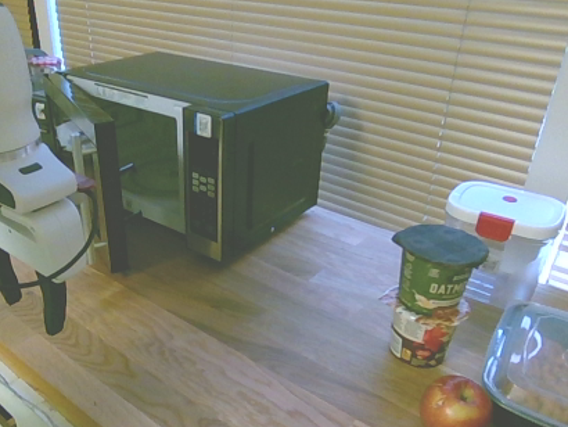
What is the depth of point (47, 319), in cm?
60.2
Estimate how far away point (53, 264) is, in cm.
52.0
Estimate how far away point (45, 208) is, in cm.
51.3
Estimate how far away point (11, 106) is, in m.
0.494
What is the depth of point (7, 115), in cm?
49.6
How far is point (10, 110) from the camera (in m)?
0.495
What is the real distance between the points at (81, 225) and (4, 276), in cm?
17.4
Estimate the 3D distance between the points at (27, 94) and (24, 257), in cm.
16.1
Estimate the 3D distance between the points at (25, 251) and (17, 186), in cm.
8.4
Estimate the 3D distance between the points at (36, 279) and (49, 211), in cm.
10.0
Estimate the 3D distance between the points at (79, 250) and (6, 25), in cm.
20.8
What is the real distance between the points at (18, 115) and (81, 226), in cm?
11.6
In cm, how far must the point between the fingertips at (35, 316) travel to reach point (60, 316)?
5.6
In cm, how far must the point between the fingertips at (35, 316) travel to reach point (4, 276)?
5.9
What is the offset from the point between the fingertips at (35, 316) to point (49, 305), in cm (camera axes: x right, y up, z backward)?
3.5, 1.9, 6.2
